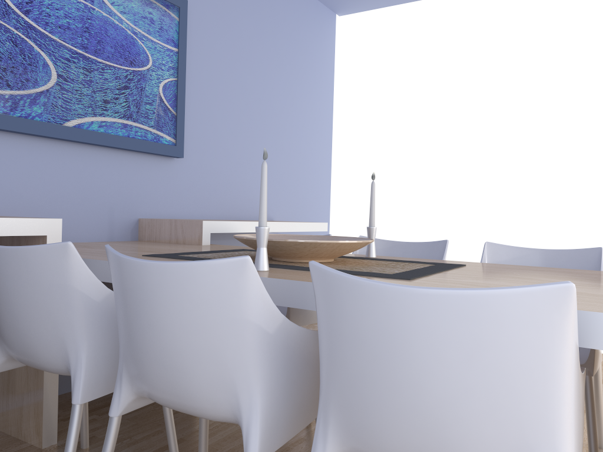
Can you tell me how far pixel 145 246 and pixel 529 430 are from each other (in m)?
1.89

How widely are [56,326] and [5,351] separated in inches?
12.7

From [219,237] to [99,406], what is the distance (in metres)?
1.35

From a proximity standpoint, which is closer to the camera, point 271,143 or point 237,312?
point 237,312

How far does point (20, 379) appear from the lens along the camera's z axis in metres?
1.97

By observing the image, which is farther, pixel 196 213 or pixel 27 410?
pixel 196 213

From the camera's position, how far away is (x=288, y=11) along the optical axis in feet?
13.2

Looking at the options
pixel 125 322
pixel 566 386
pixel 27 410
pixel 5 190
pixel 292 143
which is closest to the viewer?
pixel 566 386

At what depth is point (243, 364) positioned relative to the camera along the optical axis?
1.08 meters

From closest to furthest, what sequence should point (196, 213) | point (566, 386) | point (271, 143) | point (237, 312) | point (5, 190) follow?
1. point (566, 386)
2. point (237, 312)
3. point (5, 190)
4. point (196, 213)
5. point (271, 143)

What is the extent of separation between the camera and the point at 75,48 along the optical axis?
2391 millimetres

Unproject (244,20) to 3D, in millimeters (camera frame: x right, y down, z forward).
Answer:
(-387, -1396, 3552)

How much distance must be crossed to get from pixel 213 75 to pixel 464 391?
290 cm

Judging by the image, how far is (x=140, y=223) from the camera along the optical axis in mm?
2824

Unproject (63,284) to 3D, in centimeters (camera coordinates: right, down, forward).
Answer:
(-62, 15, 136)

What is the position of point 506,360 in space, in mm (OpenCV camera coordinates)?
(302, 198, 768)

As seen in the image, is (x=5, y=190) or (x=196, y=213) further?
(x=196, y=213)

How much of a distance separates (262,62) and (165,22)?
1012 mm

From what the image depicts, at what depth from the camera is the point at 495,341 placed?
0.77 m

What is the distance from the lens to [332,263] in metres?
1.76

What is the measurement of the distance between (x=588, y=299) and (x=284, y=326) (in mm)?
642

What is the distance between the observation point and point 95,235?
2.60 meters

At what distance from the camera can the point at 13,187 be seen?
2.24 metres
